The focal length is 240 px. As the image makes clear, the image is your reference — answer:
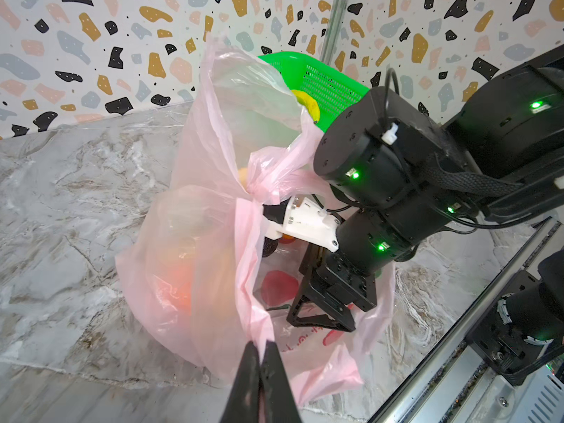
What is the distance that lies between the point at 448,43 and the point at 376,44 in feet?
0.615

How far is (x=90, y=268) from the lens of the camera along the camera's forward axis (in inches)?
12.61

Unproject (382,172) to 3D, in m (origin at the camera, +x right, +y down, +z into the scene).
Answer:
(0.069, -0.024, 0.171)

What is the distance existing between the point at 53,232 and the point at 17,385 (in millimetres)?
197

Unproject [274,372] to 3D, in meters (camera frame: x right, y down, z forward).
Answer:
(-0.003, 0.048, 0.073)

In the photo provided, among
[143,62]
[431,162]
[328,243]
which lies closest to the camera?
[431,162]

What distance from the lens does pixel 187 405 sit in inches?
9.81

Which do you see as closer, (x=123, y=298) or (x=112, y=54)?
(x=123, y=298)

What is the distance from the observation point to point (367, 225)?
216 mm

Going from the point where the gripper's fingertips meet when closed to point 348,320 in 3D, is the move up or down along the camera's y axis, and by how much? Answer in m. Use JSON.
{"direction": "down", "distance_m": 0.044}

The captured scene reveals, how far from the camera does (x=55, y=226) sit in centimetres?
34.9

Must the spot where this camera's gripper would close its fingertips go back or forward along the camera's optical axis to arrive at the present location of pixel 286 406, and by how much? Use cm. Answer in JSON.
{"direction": "back", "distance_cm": 3.0}

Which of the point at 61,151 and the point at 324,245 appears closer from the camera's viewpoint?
the point at 324,245

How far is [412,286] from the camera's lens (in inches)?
15.56

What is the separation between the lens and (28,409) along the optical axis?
220 millimetres

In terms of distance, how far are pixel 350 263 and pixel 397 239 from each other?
1.90 inches

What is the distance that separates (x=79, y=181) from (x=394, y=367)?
0.581 meters

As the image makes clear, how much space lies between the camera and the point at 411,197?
0.187 metres

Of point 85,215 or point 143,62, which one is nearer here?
point 85,215

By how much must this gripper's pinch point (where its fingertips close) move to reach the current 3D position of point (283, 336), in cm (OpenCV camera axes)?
(0.8, 10.2, 22.2)

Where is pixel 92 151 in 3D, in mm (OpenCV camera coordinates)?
(-388, -113, 462)

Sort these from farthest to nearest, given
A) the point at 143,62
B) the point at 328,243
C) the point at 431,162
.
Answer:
the point at 143,62
the point at 328,243
the point at 431,162

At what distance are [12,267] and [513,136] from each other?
0.549m

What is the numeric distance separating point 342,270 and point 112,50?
24.57 inches

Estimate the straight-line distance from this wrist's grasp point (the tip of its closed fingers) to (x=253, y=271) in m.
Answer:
0.040

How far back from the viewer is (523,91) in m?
0.163

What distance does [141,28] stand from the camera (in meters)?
0.509
